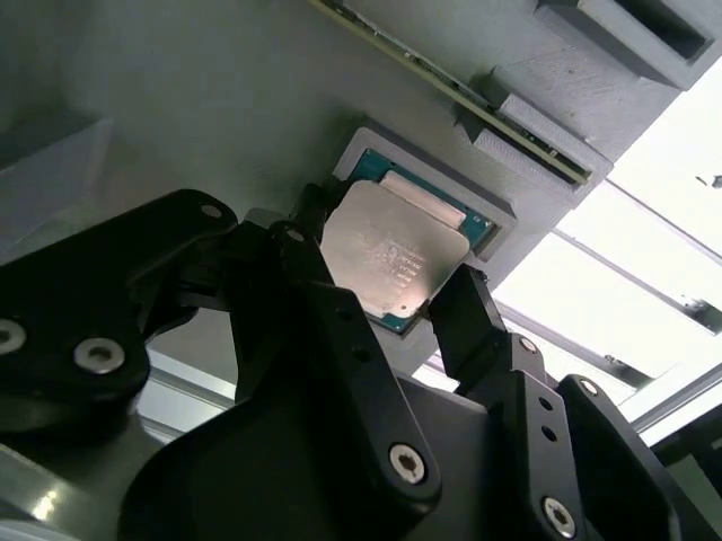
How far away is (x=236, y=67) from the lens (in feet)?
0.423

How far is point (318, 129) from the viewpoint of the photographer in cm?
13.8

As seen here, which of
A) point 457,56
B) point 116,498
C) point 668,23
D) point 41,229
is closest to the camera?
point 116,498

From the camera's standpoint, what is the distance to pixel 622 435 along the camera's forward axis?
0.095 meters

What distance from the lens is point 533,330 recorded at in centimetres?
18.6

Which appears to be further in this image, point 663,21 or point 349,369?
point 663,21

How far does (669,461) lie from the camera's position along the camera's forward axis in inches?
58.66

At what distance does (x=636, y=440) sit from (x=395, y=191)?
0.087m

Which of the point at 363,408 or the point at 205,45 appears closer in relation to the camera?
the point at 363,408

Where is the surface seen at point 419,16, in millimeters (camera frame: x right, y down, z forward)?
(16, -68, 119)

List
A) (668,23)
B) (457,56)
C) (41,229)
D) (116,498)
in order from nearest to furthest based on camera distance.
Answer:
(116,498) → (668,23) → (457,56) → (41,229)

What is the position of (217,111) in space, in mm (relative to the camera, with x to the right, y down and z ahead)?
(-44, -48, 136)

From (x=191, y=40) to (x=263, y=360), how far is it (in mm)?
94

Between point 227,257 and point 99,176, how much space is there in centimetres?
8.0

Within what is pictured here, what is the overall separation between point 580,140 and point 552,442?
75 millimetres

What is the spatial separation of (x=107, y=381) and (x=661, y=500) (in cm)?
9.6

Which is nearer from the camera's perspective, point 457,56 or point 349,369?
point 349,369

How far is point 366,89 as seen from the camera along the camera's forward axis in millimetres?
130

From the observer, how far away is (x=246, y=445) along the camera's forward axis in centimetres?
6.2

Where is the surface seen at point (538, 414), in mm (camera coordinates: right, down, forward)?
(35, 28, 86)

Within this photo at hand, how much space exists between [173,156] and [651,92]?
145 mm

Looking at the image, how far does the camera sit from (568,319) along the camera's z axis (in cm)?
18.1

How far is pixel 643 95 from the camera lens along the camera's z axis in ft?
0.413
